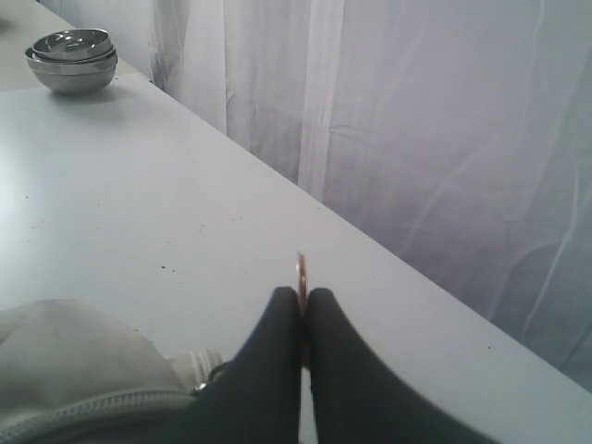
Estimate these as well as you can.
Input: Along the viewing direction, how far away is point 571,80?
Output: ~15.2 in
Input: Do you think point 420,242 or point 547,248 is closer to the camera?
Output: point 547,248
Input: From where this photo was taken, how far away is point 23,111?
Output: ~27.8 in
Input: Give me the depth of point 223,272.
Output: ~17.3 in
Input: How far is point 290,196 from me, looking through this camera?
Output: ~22.5 in
Input: Estimate the true distance between point 290,196 and point 571,80.
Output: ~12.4 in
Input: does point 312,119 sit further than 10 in away from the lens
Return a boolean.
Output: true
Input: Any idea how far point 312,119 is from point 23,111?
Output: ~17.5 in
